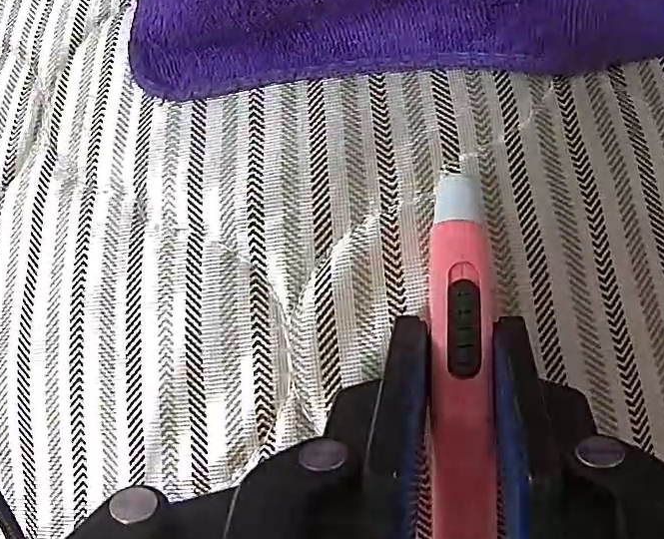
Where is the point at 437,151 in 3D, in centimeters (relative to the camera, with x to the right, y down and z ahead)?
(2.5, -2.8, 14.2)

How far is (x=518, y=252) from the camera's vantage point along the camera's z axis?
0.431ft

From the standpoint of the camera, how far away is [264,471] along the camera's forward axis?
0.08 meters

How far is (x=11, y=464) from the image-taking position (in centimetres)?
13.4

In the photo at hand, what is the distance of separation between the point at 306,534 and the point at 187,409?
6.6 centimetres

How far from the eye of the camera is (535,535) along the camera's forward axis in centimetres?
7.0

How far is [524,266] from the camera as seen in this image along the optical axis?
0.13 metres

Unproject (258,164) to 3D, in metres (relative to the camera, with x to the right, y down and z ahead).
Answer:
(-0.018, -0.025, 0.148)

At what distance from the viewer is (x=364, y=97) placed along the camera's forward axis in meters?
0.15

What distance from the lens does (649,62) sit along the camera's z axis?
0.14m

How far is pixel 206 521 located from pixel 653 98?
0.14 m

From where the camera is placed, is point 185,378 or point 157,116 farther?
point 157,116

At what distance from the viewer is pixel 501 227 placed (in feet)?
0.44

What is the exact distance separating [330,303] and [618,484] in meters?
0.08

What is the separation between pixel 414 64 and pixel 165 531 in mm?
120

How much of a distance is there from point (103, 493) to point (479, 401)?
0.09 metres

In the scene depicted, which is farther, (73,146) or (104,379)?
(73,146)

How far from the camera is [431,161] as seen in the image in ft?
0.46

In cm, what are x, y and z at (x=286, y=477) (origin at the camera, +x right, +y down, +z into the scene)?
(-0.7, 2.9, 8.1)

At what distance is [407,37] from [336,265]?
0.188ft
